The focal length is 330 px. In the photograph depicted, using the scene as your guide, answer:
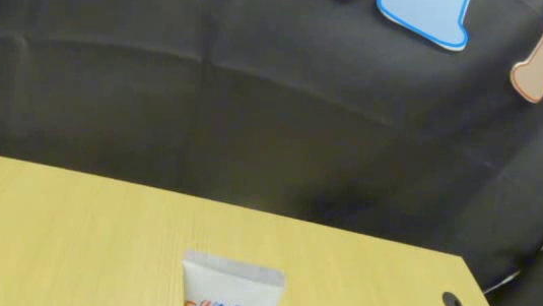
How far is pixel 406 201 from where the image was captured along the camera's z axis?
2.158 ft

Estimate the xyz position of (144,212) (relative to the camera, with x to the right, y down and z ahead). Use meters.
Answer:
(-0.177, 0.090, 0.416)

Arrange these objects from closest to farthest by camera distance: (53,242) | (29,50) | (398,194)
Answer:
(53,242)
(29,50)
(398,194)

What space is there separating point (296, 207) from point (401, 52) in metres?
0.402

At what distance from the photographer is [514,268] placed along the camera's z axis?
77.0 cm

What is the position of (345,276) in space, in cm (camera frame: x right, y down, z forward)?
(11.4, 20.1, 43.5)

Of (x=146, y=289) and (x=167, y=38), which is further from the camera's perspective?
(x=167, y=38)

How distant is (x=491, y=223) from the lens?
2.309ft

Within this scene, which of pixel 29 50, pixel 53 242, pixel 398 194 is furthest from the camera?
pixel 398 194

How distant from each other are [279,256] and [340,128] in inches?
11.37

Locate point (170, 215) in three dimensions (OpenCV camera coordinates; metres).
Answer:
(-0.144, 0.097, 0.432)

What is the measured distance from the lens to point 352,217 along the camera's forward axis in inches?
26.24

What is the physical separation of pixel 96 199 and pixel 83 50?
296 mm

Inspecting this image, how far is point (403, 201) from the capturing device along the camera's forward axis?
2.157ft

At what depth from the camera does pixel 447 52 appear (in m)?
0.513

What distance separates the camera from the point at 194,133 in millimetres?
560

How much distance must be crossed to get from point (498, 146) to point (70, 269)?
829 millimetres

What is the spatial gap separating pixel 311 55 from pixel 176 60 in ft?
0.730

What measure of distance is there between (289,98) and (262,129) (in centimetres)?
8.0

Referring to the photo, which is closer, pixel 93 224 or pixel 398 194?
pixel 93 224

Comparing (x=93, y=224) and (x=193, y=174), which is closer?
(x=93, y=224)

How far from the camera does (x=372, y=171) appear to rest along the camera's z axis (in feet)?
2.045

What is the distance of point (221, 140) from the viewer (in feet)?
1.877
